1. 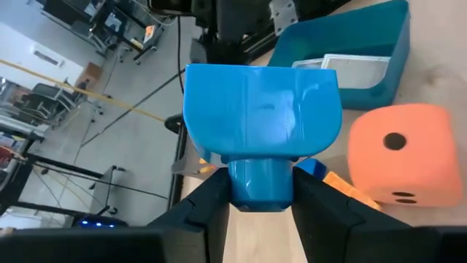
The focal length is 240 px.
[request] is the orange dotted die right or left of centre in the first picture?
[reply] right
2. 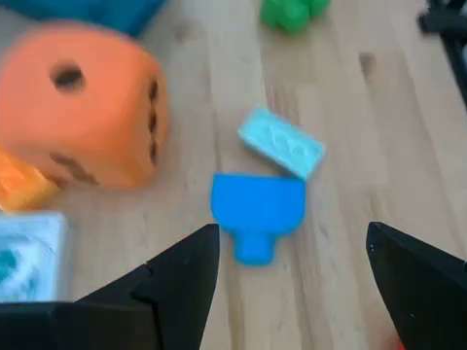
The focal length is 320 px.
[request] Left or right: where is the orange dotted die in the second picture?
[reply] left
